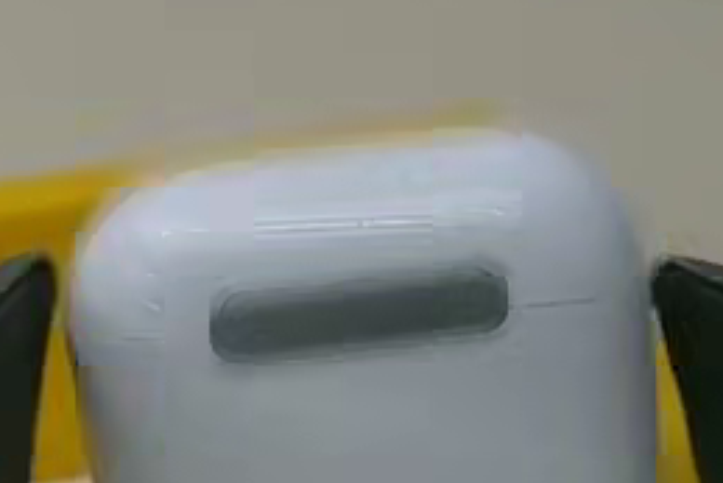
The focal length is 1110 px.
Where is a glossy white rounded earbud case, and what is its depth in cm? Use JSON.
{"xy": [364, 403], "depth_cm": 9.0}
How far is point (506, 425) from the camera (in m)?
0.09
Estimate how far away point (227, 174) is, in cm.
9.3
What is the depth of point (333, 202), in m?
0.09
